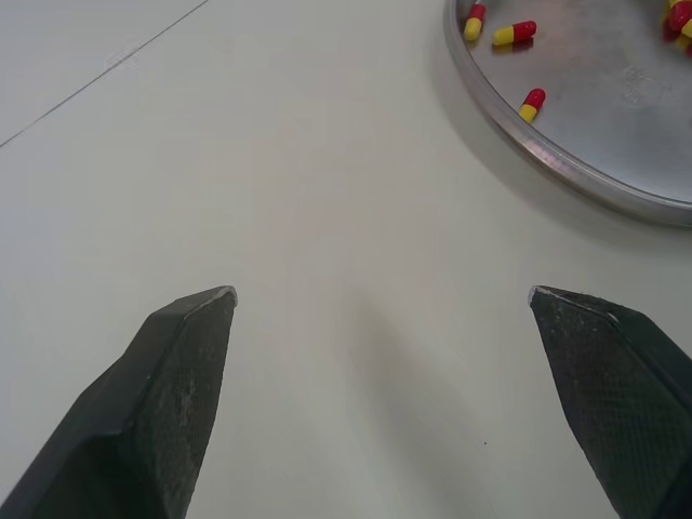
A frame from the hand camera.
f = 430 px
**I'd like the distance from the camera to the spot at pixel (341, 348). Use a full sentence.**
From the viewpoint of this photo, the spot at pixel (341, 348) is 16.8 cm away.

**How far is the spot at pixel (442, 382) from me, looking through this camera? Use a full sentence.**
From the lens, the spot at pixel (442, 382) is about 15.4 cm away.

**Please estimate how far the spot at pixel (566, 77) lies from the spot at pixel (341, 348). Use a full sentence.**
The 3D distance between the spot at pixel (566, 77) and the spot at pixel (341, 348) comes to 15.9 cm.

**The spot at pixel (669, 346) — depth? Use a full sentence.**
Measured from the camera, the spot at pixel (669, 346) is 6.6 cm away.

**Give the depth of the spot at pixel (401, 374) relative to the camera. Use a full sentence.**
The spot at pixel (401, 374) sits 16.0 cm from the camera.

**Find the depth of the spot at pixel (544, 237). Use a full sentence.**
Seen from the camera, the spot at pixel (544, 237) lies at a depth of 16.7 cm.

